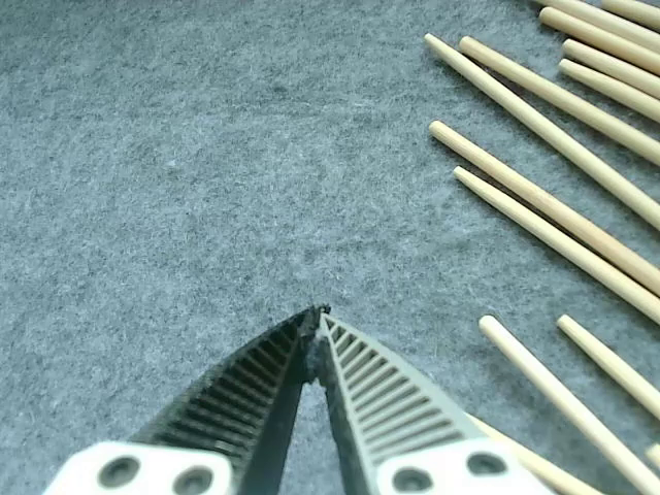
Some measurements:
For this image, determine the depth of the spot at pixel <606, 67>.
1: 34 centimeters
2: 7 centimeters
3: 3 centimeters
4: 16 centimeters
4: 16 centimeters
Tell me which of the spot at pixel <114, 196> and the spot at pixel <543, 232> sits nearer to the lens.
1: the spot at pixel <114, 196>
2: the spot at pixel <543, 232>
2: the spot at pixel <543, 232>
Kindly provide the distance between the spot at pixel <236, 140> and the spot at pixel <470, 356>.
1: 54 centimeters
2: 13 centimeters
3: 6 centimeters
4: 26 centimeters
2: 13 centimeters
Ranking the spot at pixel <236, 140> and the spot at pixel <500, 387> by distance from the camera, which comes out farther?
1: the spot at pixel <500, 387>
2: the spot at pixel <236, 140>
2: the spot at pixel <236, 140>
